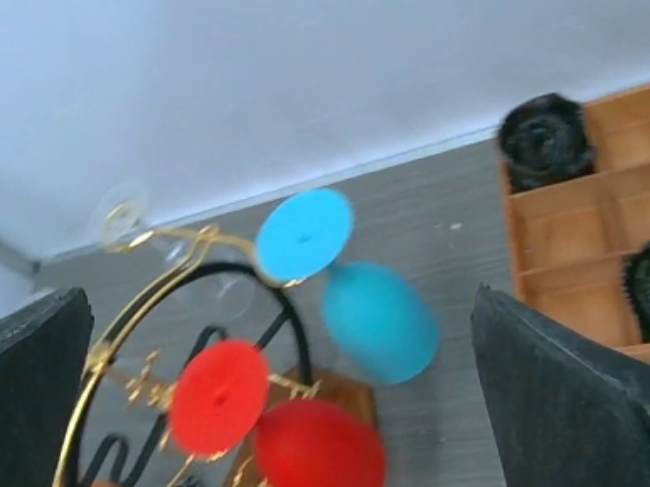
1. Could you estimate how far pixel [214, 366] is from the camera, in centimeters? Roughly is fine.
Looks like 42cm.
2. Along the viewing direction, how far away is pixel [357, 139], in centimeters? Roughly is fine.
Somewhere near 81cm.
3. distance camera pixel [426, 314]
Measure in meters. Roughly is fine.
Estimated at 0.54m.
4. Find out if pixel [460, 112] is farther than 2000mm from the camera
no
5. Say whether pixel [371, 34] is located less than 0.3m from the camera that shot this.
no
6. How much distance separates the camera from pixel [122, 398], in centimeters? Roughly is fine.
Maybe 83cm.
